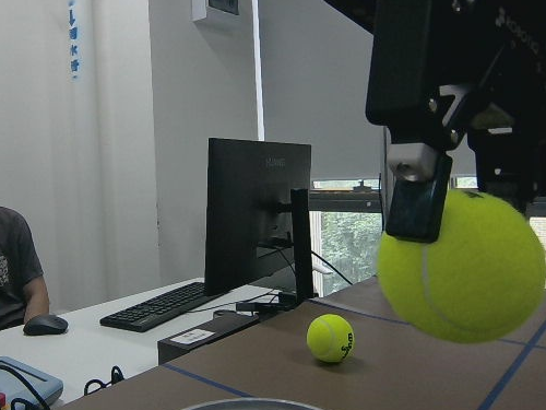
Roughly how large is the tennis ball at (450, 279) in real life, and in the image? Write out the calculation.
Physical size ≈ 7.0 cm
Opposite edges: (398, 314), (530, 228)
Size in pixels = √((530 - 398)² + (314 - 228)²) = 158 px
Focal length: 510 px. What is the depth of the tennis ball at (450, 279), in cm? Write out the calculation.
Distance from the camera = focal length · physical size / size in pixels = 510 · 7.0 / 158 = 22.6 cm
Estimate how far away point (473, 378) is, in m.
0.663
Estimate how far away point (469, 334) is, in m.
0.227
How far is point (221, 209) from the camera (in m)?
1.011
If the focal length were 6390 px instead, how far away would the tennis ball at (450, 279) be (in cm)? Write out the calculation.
Distance from the camera = focal length · physical size / size in pixels = 6390 · 7.0 / 158 = 283.1 cm
